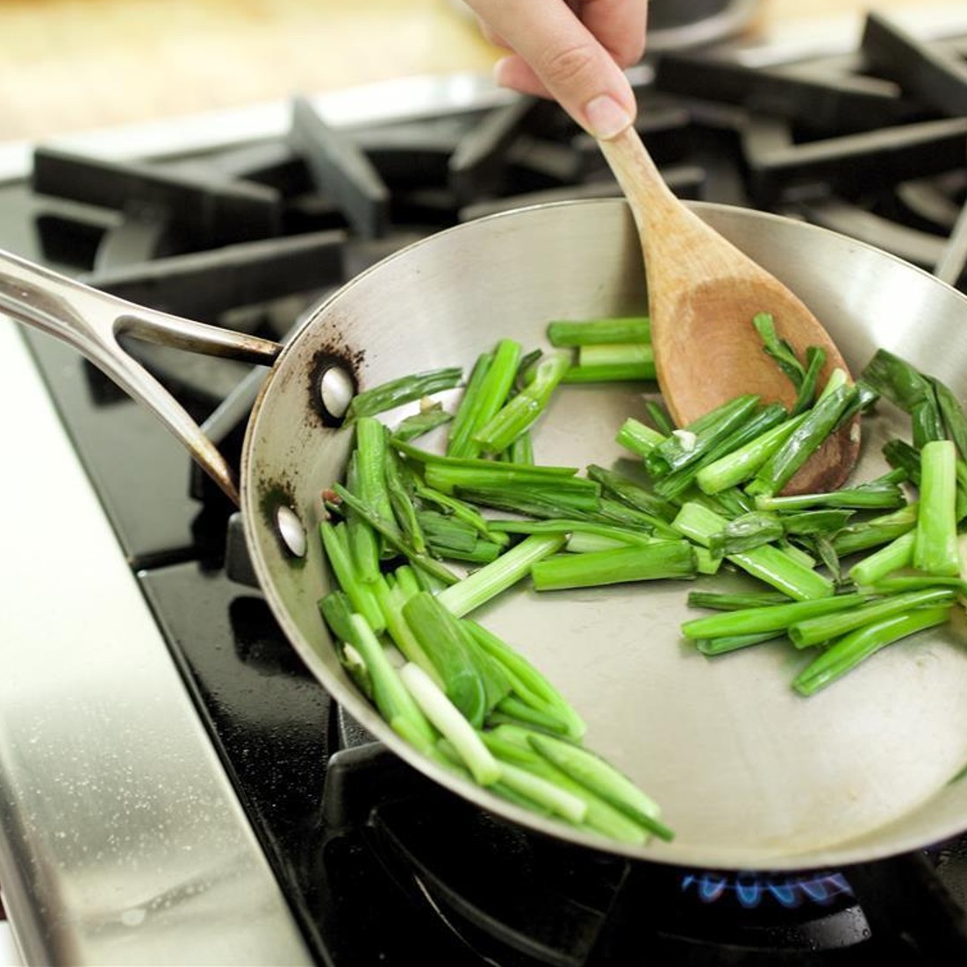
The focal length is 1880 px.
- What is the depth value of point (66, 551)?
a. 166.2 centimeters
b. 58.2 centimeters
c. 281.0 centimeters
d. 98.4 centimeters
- b. 58.2 centimeters
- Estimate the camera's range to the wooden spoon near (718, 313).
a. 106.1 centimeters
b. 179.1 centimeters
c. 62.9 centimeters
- c. 62.9 centimeters
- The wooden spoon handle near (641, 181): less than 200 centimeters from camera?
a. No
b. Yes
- b. Yes
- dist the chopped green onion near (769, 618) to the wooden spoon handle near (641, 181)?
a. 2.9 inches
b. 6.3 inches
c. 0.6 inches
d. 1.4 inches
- b. 6.3 inches
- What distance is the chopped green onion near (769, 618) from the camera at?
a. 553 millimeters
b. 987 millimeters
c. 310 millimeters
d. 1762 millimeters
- a. 553 millimeters
